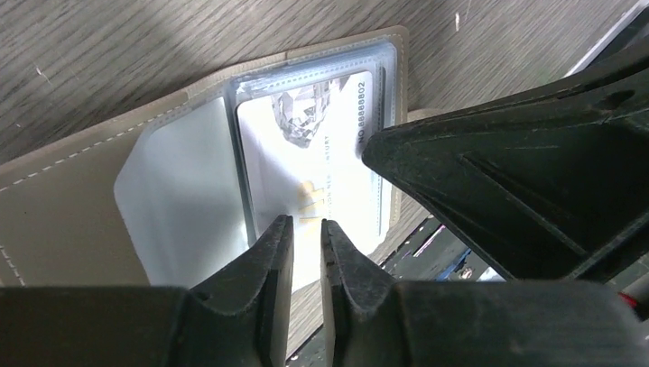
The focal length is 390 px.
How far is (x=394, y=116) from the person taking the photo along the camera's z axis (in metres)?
0.18

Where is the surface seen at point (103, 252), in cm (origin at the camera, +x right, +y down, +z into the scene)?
(-7.2, 2.2, 12.5)

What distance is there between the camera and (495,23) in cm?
19.7

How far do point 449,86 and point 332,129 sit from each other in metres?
0.08

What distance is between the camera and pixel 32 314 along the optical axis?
0.03 m

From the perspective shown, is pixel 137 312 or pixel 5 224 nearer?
pixel 137 312

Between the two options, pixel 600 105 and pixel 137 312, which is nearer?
pixel 137 312

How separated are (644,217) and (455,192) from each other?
0.170 feet

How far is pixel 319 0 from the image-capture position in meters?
0.14

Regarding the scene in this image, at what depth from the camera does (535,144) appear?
118 mm

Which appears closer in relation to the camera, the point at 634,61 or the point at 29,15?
the point at 29,15

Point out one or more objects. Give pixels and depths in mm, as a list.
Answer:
- whitish credit card (326, 149): 158 mm

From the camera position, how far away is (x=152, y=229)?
0.13 m

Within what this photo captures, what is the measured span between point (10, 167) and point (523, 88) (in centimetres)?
25.2

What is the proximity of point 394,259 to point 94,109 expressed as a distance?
0.586 ft

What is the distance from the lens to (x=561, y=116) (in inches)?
4.32

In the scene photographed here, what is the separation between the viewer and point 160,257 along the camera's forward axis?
13.7 centimetres

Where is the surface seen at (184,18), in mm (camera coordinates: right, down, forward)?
(-41, -49, 113)
